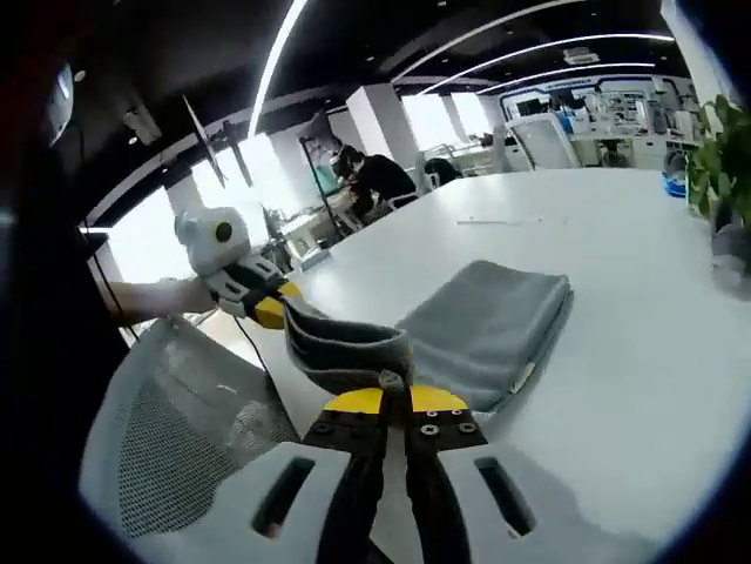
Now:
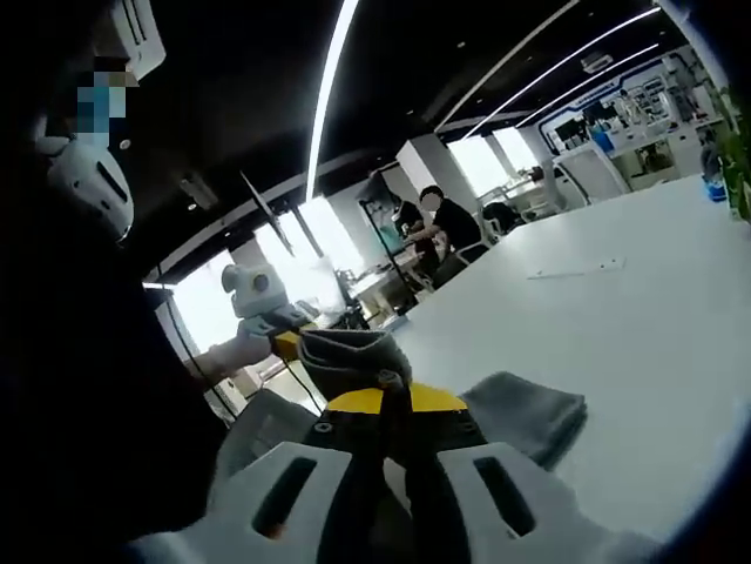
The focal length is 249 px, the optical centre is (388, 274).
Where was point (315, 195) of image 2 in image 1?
[257, 133]
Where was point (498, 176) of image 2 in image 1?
[447, 135]
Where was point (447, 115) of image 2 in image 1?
[407, 69]
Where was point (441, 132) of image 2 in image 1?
[398, 84]
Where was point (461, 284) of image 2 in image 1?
[389, 223]
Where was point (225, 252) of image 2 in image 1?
[162, 189]
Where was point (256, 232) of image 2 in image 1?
[193, 168]
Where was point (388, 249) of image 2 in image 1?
[322, 189]
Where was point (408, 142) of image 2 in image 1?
[362, 89]
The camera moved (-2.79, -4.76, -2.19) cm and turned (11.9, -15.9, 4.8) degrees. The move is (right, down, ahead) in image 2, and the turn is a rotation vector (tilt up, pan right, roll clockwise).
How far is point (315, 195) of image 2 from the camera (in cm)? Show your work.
Match in image 1: (257, 133)
Lens distortion: too large to triangulate
Depth by eye ~ 481.6 cm
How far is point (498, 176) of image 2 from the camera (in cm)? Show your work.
Match in image 1: (447, 135)
Lens distortion: too large to triangulate
Depth by eye ~ 518.8 cm
